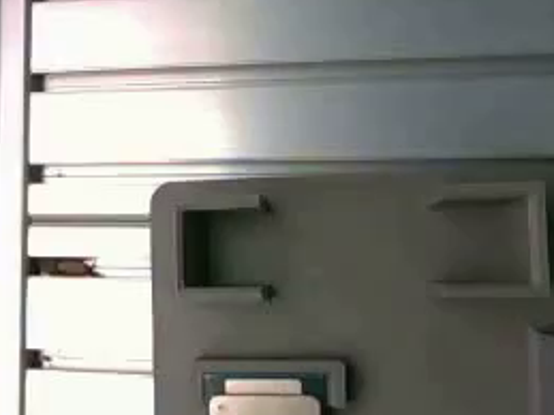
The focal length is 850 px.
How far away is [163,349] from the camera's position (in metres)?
0.338

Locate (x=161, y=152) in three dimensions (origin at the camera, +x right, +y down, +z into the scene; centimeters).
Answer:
(-4.8, -2.2, 34.9)

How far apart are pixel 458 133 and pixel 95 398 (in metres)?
0.179

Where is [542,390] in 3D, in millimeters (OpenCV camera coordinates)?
(93, 66, 326)

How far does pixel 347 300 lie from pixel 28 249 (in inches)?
5.24

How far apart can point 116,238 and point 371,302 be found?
0.105 m

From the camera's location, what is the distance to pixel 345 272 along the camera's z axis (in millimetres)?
337

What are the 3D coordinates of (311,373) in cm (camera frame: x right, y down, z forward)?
(1.2, 6.2, 32.5)

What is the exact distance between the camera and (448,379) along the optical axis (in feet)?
1.090

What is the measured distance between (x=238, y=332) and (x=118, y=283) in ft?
0.177

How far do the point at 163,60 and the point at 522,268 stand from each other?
0.521ft

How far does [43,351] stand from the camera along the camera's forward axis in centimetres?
35.0

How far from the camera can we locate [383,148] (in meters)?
0.343

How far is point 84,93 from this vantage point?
1.158 feet

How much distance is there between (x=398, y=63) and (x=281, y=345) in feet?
0.390

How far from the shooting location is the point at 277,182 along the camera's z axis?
0.341 metres

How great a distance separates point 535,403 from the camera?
32.9cm

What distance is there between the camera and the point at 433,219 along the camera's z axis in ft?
1.106
